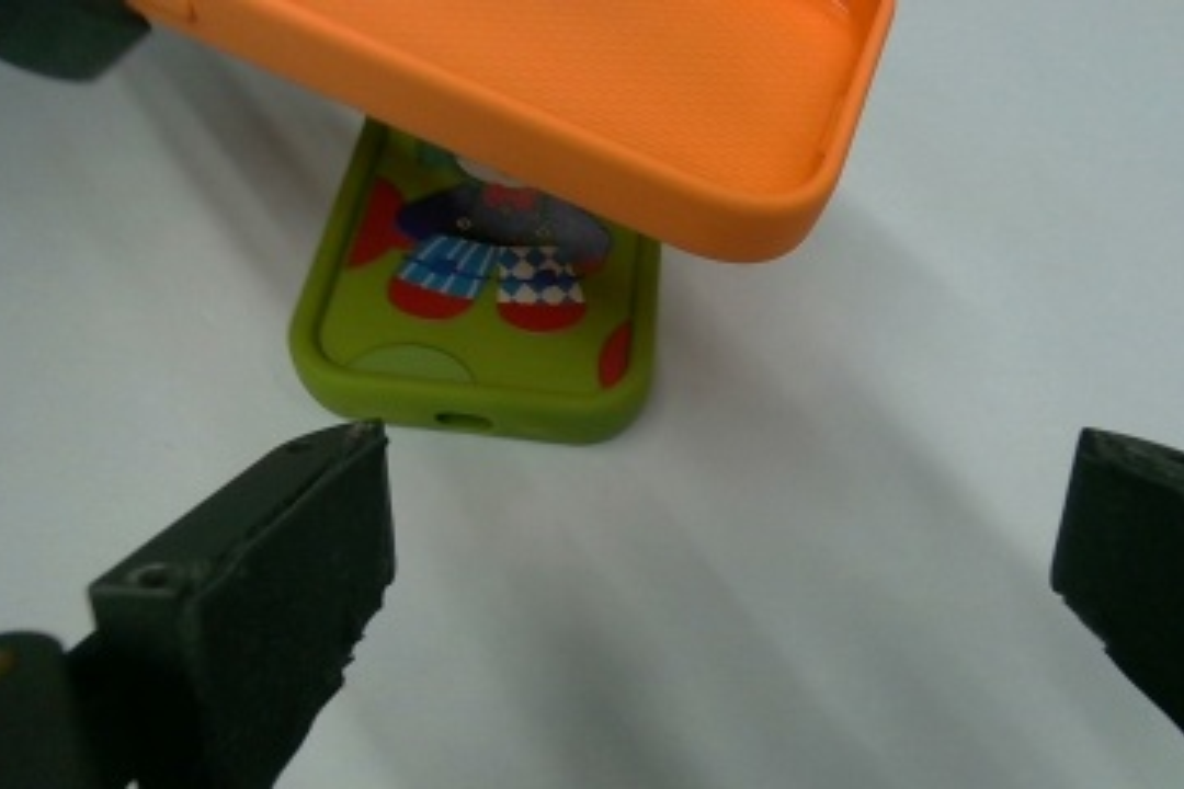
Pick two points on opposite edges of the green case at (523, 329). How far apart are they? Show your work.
Physical size ≈ 7.8 cm
Opposite edges: (316, 253), (652, 377)
Size in the image = √((652 − 316)² + (377 − 253)²) = 358 px
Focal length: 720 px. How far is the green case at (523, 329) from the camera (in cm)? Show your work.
Depth = focal length × physical size ÷ size in the image = 720 × 7.8 ÷ 358 = 15.7 cm
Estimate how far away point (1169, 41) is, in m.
0.26
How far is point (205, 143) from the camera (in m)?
0.18
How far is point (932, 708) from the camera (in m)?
0.14
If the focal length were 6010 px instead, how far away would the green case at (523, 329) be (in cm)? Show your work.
Depth = focal length × physical size ÷ size in the image = 6010 × 7.8 ÷ 358 = 130.9 cm
